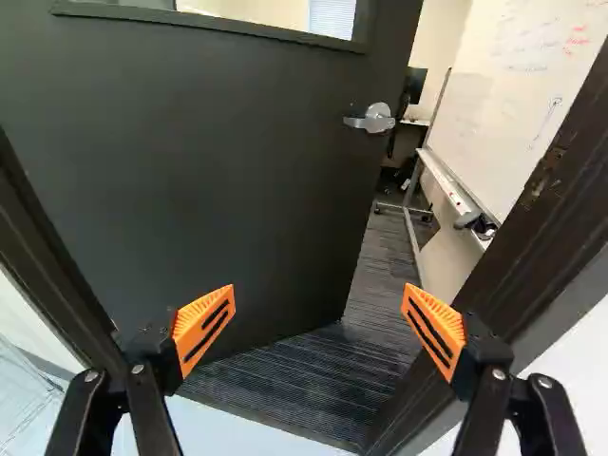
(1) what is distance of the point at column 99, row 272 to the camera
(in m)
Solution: Along the camera's viewing axis, the point at column 99, row 272 is 0.620 m out.
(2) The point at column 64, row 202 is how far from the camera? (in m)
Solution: The camera is separated from the point at column 64, row 202 by 0.506 m.
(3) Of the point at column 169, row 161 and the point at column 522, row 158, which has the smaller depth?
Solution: Of the point at column 169, row 161 and the point at column 522, row 158, the one in front from the camera's view is the point at column 169, row 161.
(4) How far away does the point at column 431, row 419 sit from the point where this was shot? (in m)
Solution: The camera sees the point at column 431, row 419 at a depth of 0.408 m.
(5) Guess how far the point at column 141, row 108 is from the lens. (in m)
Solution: The point at column 141, row 108 lies at roughly 0.466 m from the camera.
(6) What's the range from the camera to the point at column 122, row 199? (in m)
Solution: The camera's distance to the point at column 122, row 199 comes out to 0.545 m.
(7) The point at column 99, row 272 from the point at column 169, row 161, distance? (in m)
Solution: Measured point to point, the point at column 99, row 272 and the point at column 169, row 161 are 0.378 m apart.
